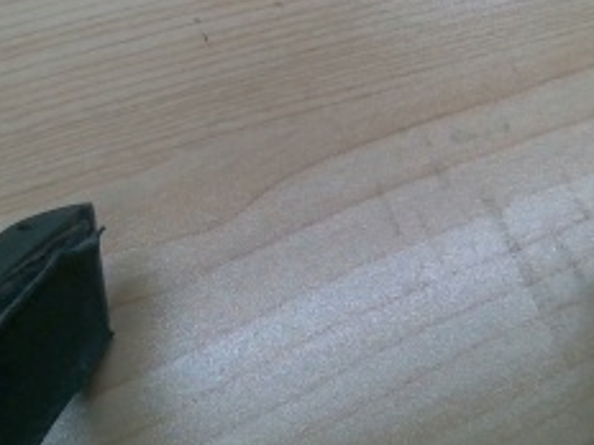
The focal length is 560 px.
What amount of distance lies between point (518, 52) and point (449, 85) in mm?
19

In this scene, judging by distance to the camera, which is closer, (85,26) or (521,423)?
(521,423)

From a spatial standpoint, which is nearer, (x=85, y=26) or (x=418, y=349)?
(x=418, y=349)

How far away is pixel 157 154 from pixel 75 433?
2.08 inches

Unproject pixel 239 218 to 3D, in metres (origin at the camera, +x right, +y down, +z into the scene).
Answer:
(-0.011, -0.001, 0.107)

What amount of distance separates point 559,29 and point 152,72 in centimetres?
9.2

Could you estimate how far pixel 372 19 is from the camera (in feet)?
0.411

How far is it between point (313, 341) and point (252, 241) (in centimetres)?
2.2

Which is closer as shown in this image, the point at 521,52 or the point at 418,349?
the point at 418,349

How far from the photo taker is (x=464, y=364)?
95mm

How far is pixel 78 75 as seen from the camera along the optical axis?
0.401 ft

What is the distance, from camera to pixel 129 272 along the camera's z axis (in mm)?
104

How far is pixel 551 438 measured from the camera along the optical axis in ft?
0.295

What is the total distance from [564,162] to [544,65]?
2.4 cm

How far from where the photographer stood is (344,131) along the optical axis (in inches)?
4.49

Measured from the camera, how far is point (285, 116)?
11.6 cm

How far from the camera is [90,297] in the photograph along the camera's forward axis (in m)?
0.083

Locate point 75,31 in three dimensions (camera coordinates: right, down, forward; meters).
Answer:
(-0.051, -0.044, 0.127)

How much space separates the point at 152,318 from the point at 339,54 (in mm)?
68

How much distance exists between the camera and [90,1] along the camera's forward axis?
131 mm

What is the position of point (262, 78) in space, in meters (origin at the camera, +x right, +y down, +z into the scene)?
(-0.007, -0.032, 0.120)
